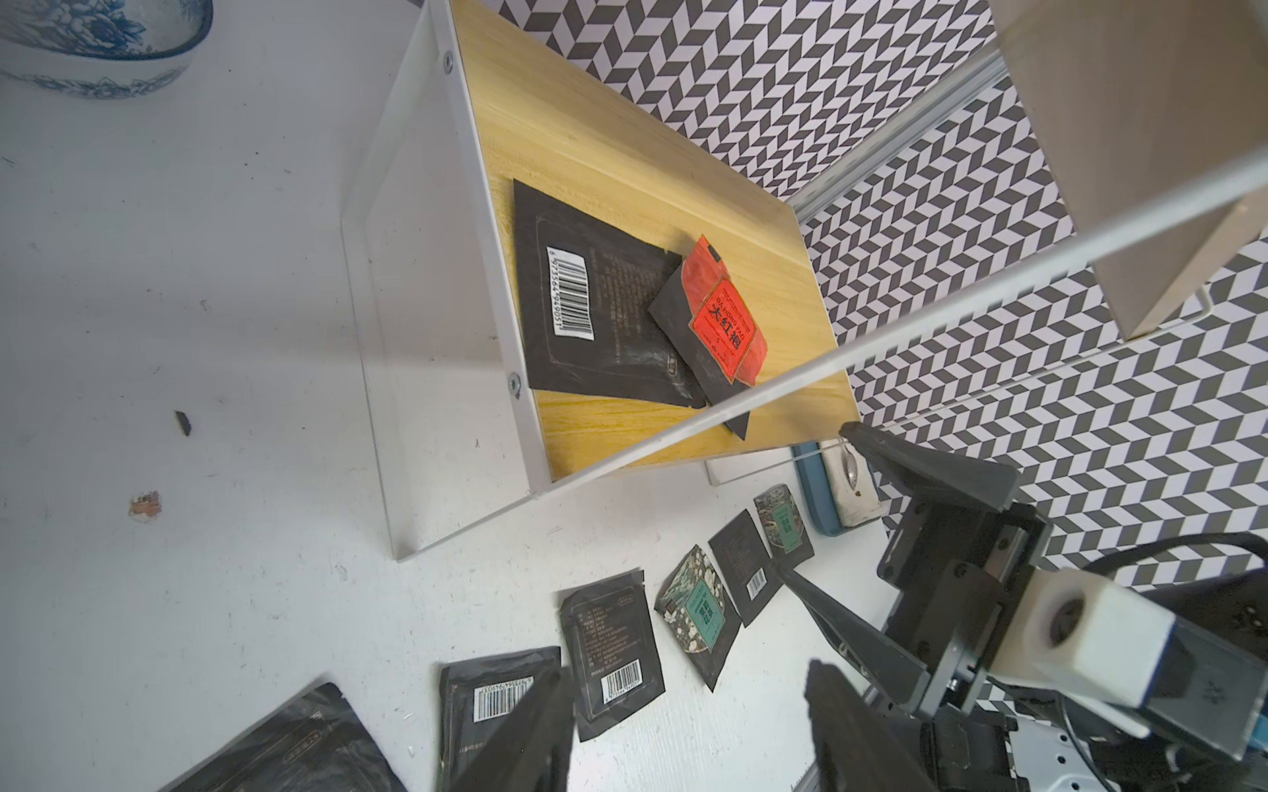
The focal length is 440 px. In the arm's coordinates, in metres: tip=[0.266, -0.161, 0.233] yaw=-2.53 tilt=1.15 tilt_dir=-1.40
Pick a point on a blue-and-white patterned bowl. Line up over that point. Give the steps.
Blue-and-white patterned bowl: pixel (134, 47)
Where the gripper would land: (380, 676)
Gap right in the picture ≈ -0.175 m
Gap up in the picture ≈ 0.228 m
Picture right, in the arm's axes = (cos(yaw), sin(yaw)) = (cos(-2.53), sin(-2.53)) = (-0.819, -0.574)
Picture up, in the arm's axes = (-sin(yaw), cos(yaw)) = (0.574, -0.819)
Move = gap right * picture right + gap up * picture up = -0.175 * (-0.819, -0.574) + 0.228 * (0.574, -0.819) = (0.274, -0.086) m
New position = tip + move = (0.266, -0.161) + (0.274, -0.086) = (0.540, -0.247) m
Distance to move = sqrt(0.274^2 + (-0.086)^2) = 0.287 m
Lined up already (within 0.02 m)? 0.287 >= 0.02, so no
